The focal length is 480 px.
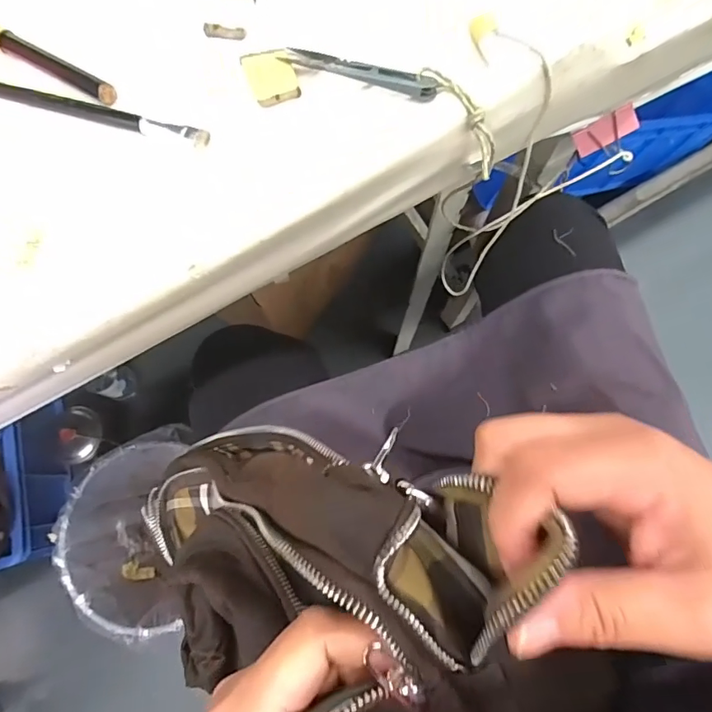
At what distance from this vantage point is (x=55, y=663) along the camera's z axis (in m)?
1.02

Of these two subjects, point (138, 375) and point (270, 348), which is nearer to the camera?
point (270, 348)

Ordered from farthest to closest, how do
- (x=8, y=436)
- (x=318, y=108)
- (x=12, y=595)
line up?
1. (x=12, y=595)
2. (x=8, y=436)
3. (x=318, y=108)

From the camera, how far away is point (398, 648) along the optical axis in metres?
0.16

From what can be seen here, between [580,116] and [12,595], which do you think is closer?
[580,116]

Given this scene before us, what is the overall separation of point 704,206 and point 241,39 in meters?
1.66

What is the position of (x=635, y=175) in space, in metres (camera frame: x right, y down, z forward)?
(0.649, -0.420, 1.106)

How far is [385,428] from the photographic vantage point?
0.47 meters

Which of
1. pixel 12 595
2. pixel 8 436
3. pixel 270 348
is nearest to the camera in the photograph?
pixel 270 348

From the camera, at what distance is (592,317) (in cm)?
39.7

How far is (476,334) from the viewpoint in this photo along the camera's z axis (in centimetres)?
46.4

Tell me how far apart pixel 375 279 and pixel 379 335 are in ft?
0.44

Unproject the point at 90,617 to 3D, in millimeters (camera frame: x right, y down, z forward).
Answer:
(-377, 371, 676)

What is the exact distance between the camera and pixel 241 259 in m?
0.30

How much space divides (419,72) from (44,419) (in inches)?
41.00

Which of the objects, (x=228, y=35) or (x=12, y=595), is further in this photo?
(x=12, y=595)

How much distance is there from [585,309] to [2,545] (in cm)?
93.4

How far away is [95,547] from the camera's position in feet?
2.36

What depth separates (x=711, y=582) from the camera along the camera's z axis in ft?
0.47

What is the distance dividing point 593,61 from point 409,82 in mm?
125

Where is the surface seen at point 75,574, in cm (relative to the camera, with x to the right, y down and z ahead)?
(-41.0, 32.0, 69.7)

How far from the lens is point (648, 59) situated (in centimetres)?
33.2

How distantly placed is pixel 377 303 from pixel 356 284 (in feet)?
0.23
